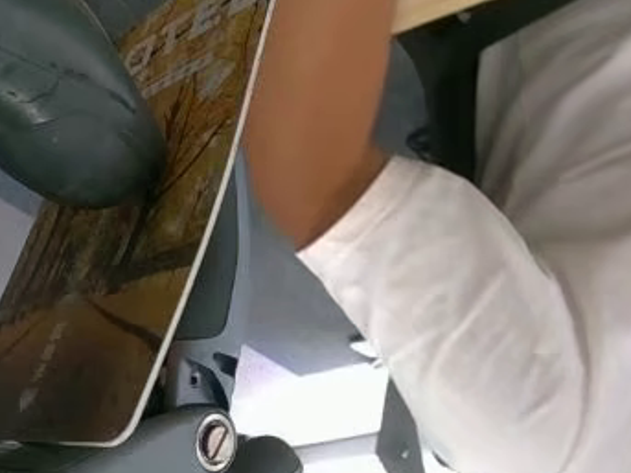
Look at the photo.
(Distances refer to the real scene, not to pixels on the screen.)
Q1. Let me check the distance from pixel (602, 260) to pixel (458, 247). Tell me briefly.
A1. About 100 millimetres, straight-line.

Q2. If you stretched a string from pixel (624, 380) straight to pixel (278, 356), how long would it be? Tell me briefly.
A2. Estimated: 3449 millimetres.

Q3. I'd like the distance from the camera to pixel (278, 356). Tell me briefly.
A3. 3919 millimetres, roughly.

Q4. How far off is pixel (602, 260) from whoever took this picture? Tell me briefly.
A4. Maybe 544 millimetres.

Q5. From this vantage point, how far off is pixel (458, 247)? Tell me briefly.
A5. The camera is 503 millimetres from pixel (458, 247).

Q6. Camera-to-pixel (624, 380) range? Tell me briefly.
A6. Its depth is about 526 millimetres.

